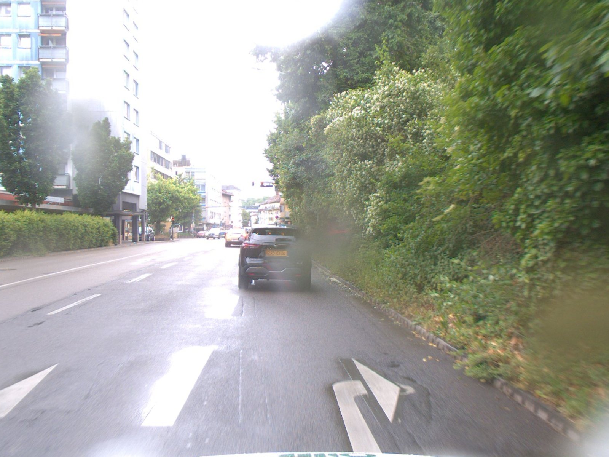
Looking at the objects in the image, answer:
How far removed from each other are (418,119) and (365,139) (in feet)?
9.28

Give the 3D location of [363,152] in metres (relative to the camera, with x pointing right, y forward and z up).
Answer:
(1.52, 15.81, 1.86)

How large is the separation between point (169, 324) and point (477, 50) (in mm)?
6071

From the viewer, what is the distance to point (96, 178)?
166ft

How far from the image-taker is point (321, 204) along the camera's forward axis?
81.7 feet

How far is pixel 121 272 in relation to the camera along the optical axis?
20150 millimetres

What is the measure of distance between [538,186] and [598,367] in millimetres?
1883

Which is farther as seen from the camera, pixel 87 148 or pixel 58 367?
pixel 87 148

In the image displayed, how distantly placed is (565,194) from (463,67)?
179 cm

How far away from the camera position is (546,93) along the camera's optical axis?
4.77 meters

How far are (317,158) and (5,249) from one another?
17458 millimetres

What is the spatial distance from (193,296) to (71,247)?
30.1 m

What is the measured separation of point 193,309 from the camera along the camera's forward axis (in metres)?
11.5

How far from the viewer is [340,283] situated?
58.1 ft

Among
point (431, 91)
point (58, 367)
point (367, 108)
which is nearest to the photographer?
point (58, 367)

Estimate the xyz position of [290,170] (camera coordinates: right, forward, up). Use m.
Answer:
(-0.68, 30.67, 2.75)

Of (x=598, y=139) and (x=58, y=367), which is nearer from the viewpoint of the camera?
(x=598, y=139)

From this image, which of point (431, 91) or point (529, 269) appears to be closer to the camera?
point (529, 269)

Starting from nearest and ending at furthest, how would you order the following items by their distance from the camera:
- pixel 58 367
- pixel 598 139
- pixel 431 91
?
1. pixel 598 139
2. pixel 58 367
3. pixel 431 91

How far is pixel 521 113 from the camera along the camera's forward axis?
5.97 metres

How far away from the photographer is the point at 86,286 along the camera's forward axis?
15.5 metres

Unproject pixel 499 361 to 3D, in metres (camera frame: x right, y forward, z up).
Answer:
(1.99, 6.30, -1.29)

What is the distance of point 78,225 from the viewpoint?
42.0 metres
